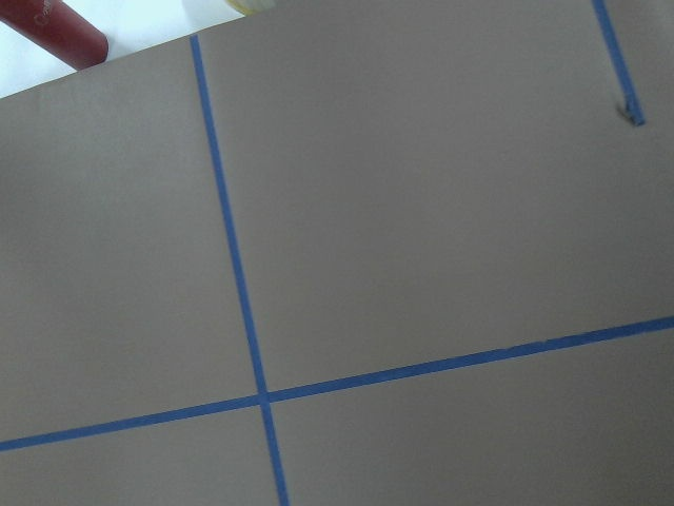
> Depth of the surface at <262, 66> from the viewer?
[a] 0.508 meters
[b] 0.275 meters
a
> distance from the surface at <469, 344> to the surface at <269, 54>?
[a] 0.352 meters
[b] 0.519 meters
a
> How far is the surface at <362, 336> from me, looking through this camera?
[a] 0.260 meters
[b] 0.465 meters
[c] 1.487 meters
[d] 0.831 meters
b
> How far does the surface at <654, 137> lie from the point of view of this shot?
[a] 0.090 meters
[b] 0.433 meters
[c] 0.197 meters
b
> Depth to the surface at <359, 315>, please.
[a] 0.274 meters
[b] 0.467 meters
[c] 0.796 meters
b
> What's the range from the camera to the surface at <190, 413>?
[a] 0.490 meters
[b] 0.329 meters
a
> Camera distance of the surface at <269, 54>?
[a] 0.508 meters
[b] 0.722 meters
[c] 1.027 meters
a
